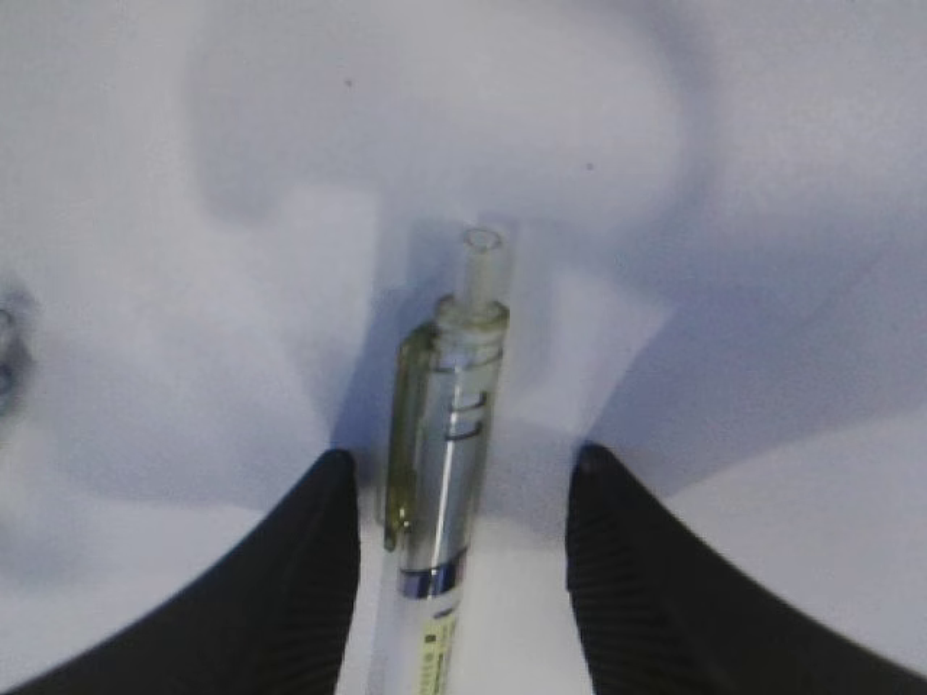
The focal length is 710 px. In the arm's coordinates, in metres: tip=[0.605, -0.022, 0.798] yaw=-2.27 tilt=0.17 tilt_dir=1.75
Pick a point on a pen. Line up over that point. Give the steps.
Pen: pixel (442, 464)
Going straight down, the gripper lands at: (460, 468)
Error right in the picture ≈ -0.002 m
Error up in the picture ≈ 0.009 m
Picture right, in the arm's axes = (cos(yaw), sin(yaw)) = (cos(-2.27), sin(-2.27)) = (-0.644, -0.765)
Picture up, in the arm's axes = (-sin(yaw), cos(yaw)) = (0.765, -0.644)
Move = error right × picture right + error up × picture up = -0.002 × (-0.644, -0.765) + 0.009 × (0.765, -0.644) = (0.008, -0.004) m
Goal = tip + move = (0.605, -0.022) + (0.008, -0.004) = (0.613, -0.026) m
Length of the move = √(0.008² + (-0.004)²) = 0.009 m
Already lined up (within 0.02 m)? 0.009 < 0.02, so yes
